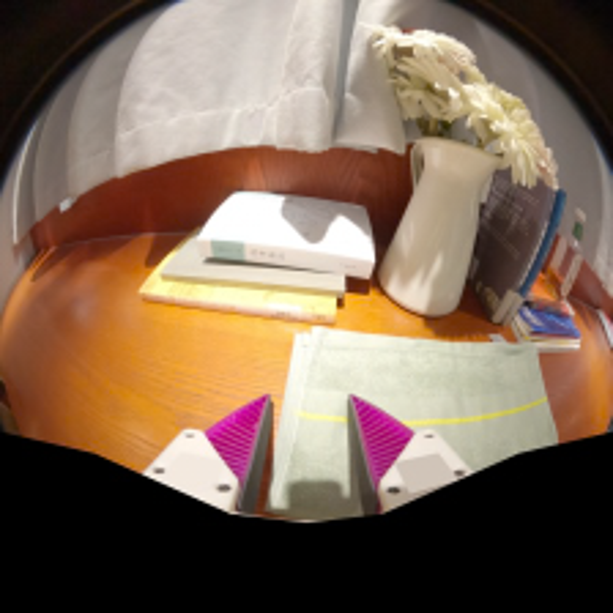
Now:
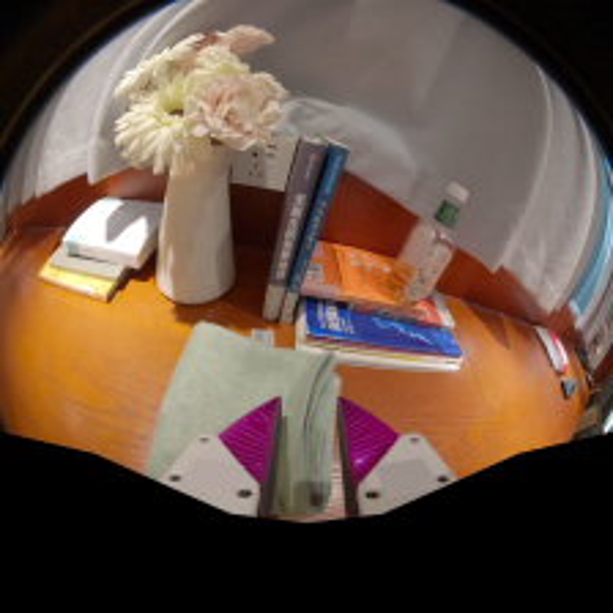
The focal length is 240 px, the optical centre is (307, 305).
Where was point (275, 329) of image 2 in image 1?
[501, 332]
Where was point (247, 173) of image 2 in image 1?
hidden
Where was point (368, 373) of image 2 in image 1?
[551, 357]
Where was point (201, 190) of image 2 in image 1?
[475, 198]
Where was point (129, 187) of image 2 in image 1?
[287, 178]
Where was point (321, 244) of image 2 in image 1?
hidden
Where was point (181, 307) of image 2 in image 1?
[431, 321]
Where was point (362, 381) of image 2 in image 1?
[551, 363]
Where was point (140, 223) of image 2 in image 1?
[344, 222]
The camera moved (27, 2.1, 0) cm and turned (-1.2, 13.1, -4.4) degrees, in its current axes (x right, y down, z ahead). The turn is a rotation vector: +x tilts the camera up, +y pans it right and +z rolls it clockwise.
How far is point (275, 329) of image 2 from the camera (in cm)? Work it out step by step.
Same point in image 1: (501, 332)
Lens distortion: too large to triangulate
Depth ≈ 33.0 cm
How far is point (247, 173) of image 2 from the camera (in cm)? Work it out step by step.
Same point in image 1: hidden, so can't triangulate
Depth ≈ 31.2 cm
